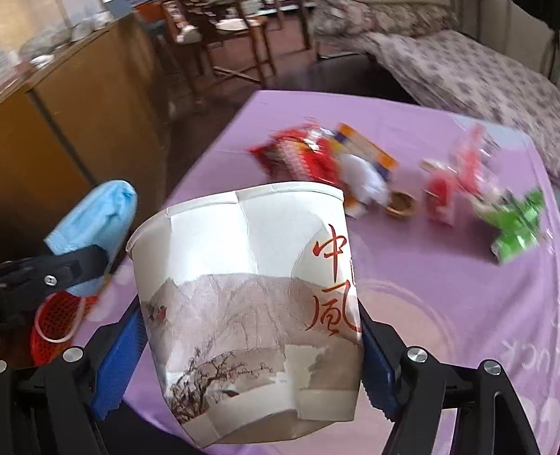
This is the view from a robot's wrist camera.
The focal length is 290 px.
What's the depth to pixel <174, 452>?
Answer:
15.9 centimetres
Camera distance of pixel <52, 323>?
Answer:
44.9 centimetres
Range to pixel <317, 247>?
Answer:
9.4 centimetres
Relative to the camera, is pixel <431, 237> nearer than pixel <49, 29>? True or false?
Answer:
true
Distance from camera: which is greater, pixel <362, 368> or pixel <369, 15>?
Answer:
pixel <369, 15>
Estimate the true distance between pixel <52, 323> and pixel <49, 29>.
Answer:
101.8 centimetres
